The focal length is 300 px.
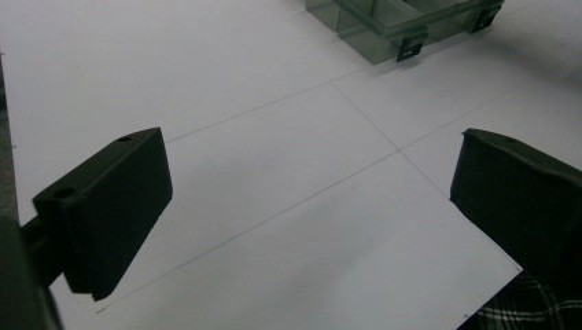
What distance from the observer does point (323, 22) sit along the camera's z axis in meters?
0.335

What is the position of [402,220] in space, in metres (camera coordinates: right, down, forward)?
(0.074, 0.037, 0.198)

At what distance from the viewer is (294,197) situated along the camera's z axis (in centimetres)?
20.3

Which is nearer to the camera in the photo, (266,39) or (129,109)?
(129,109)

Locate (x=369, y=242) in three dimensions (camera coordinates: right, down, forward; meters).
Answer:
(0.050, 0.049, 0.187)

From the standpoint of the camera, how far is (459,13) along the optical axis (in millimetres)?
299

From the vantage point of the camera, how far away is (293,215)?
7.70 inches

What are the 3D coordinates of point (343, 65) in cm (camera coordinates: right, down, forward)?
(5.2, -9.8, 29.3)

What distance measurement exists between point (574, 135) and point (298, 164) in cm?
24.1

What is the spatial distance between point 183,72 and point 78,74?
0.089 meters

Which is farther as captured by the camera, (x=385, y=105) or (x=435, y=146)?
(x=385, y=105)

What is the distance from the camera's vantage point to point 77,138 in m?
0.220

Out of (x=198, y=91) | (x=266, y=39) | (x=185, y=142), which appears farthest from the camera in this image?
(x=266, y=39)

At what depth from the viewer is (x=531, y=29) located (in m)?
0.355

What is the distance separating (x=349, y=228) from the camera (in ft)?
0.631

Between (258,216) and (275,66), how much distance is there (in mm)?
157

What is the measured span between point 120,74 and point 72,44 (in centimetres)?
7.0

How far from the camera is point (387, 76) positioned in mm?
287

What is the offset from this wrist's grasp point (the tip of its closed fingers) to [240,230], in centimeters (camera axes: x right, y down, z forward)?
(-3.6, 4.5, 7.9)

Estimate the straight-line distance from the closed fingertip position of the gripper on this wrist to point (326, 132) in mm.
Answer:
136

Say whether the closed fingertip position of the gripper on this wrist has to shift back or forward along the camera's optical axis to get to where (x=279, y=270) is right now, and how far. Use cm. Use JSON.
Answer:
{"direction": "forward", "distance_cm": 6.6}

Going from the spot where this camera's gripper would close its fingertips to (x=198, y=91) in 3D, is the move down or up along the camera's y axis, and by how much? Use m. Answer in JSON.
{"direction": "up", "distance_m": 0.059}

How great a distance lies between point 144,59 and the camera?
0.912 ft

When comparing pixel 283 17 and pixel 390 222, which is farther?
pixel 283 17

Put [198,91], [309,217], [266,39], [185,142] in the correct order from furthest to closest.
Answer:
[266,39]
[198,91]
[185,142]
[309,217]

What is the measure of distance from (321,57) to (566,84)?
0.245 m

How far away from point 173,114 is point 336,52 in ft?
0.565
